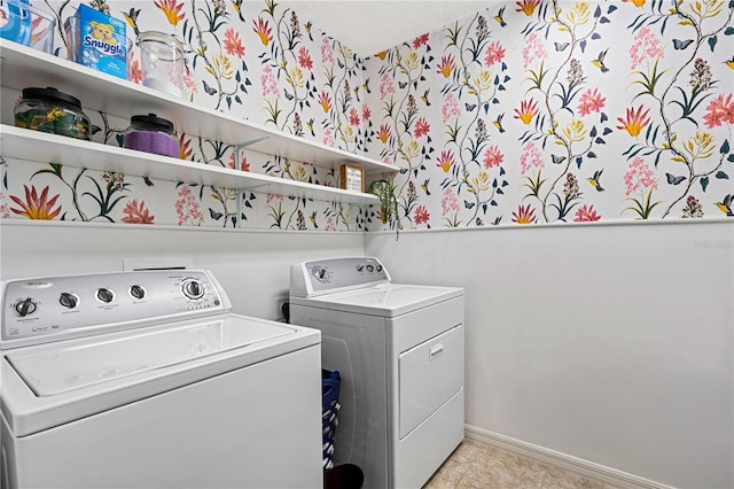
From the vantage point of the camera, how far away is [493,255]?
200 centimetres

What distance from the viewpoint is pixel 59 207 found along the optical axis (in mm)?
1222

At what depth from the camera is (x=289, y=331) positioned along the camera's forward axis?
1.12m

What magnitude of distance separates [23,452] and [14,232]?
85 centimetres

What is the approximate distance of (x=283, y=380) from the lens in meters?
0.99

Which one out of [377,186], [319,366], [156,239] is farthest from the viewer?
[377,186]

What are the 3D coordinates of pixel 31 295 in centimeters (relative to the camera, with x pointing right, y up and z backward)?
(-94, -14, -100)

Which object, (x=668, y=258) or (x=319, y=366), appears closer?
(x=319, y=366)

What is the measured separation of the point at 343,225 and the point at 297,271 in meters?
0.72

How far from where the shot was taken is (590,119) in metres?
1.72

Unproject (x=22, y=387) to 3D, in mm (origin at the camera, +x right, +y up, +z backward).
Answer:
(-661, -274, -682)

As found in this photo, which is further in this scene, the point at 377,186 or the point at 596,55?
the point at 377,186

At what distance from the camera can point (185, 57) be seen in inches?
60.9

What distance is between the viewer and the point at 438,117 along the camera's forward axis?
2205 millimetres

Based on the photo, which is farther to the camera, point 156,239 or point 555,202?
point 555,202

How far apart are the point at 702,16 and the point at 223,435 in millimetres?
2330

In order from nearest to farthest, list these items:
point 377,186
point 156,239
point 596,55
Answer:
1. point 156,239
2. point 596,55
3. point 377,186

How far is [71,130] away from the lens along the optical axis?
106cm

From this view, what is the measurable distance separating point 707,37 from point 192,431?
2.32 m

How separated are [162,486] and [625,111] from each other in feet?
7.10

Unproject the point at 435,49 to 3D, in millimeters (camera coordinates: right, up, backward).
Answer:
(424, 1208, -2207)

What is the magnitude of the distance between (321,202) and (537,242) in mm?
1259

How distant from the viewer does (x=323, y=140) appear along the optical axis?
224cm
